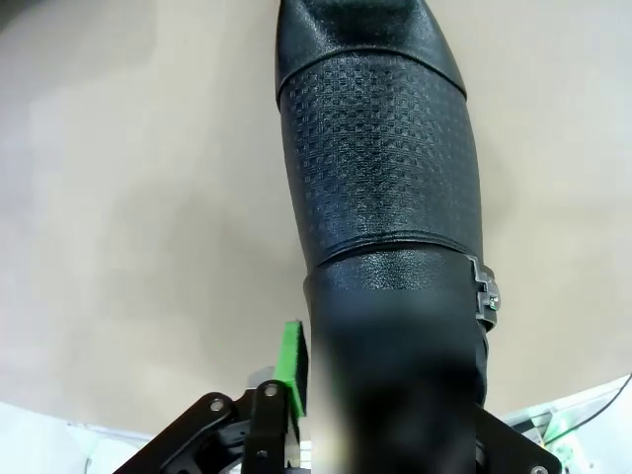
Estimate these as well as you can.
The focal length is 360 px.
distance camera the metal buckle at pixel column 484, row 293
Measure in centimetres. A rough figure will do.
approximately 12 centimetres
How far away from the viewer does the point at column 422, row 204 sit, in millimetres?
approximately 123 millimetres
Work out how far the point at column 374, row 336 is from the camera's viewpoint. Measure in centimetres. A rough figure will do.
approximately 10 centimetres
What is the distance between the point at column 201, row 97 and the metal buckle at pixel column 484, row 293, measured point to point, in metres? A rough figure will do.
approximately 0.16 metres
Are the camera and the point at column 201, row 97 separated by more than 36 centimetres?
no
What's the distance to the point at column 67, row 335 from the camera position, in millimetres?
approximately 238 millimetres
